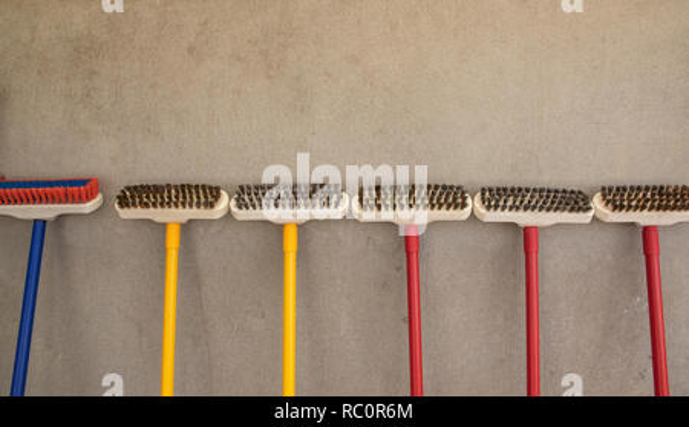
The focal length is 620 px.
what depth is the brown bristle seen at (535, 199) at
Round it.
Answer:
139 cm
Quick one: depth of the red broom handle seen at (414, 312)? Round it.
Answer:
141 cm
If you measured the brown bristle seen at (535, 199) with a tape, what would you get along its longest side? Round it.
Answer:
25 cm
i need the depth for the blue brush handle seen at (28, 309)
Round it.
Answer:
145 cm
Along the viewing direction, how far away is the push broom seen at (288, 218)? Round it.
Answer:
140 cm
